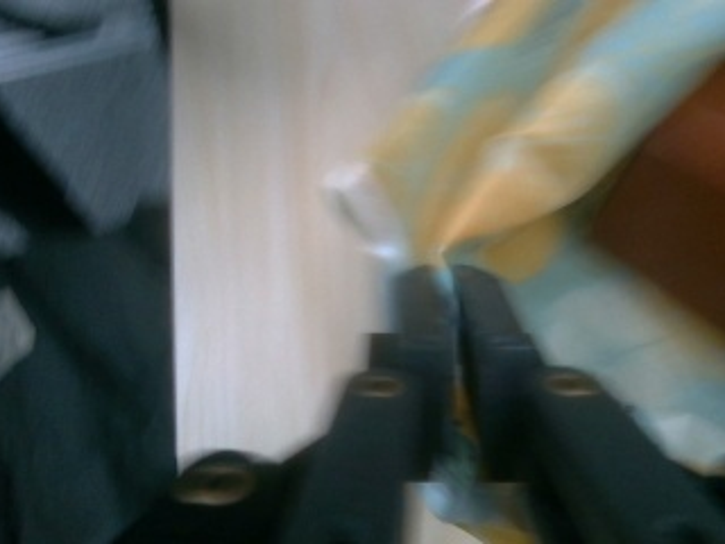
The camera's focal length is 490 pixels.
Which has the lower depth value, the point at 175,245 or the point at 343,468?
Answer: point at 343,468
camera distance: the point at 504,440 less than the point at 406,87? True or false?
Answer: true
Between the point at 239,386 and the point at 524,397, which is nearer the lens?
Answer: point at 524,397
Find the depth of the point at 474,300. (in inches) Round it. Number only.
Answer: 4
